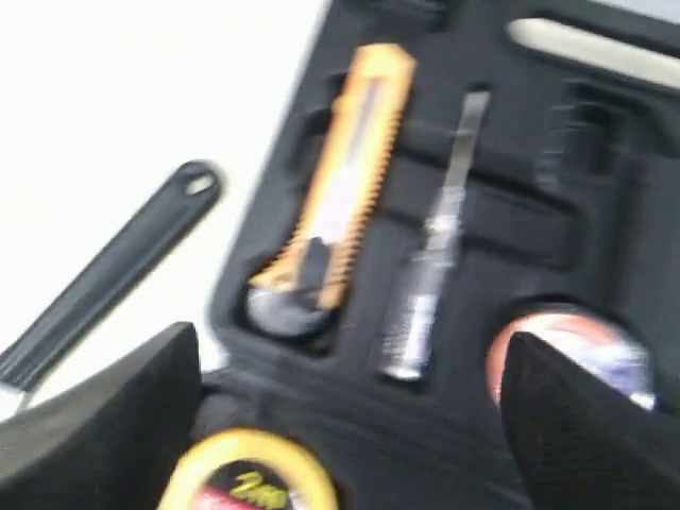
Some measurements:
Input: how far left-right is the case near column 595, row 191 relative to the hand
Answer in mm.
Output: That's 115 mm right.
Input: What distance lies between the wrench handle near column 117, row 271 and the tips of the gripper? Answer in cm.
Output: Approximately 15.2 cm.
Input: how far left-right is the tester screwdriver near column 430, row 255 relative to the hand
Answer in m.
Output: Best guess: 0.038 m right.
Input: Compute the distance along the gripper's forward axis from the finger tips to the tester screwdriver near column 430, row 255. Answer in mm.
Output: Roughly 102 mm ahead of the tips.
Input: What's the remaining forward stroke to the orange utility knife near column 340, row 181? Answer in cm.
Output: That'd be 12.6 cm.
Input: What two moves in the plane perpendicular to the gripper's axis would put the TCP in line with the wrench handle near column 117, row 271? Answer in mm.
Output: Shift 98 mm left and 24 mm down.
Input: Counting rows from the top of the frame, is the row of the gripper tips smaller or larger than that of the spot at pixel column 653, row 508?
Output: The row number is smaller for the gripper tips.
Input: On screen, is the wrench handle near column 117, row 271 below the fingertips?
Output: No.
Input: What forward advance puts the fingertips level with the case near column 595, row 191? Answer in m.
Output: Still 0.127 m.
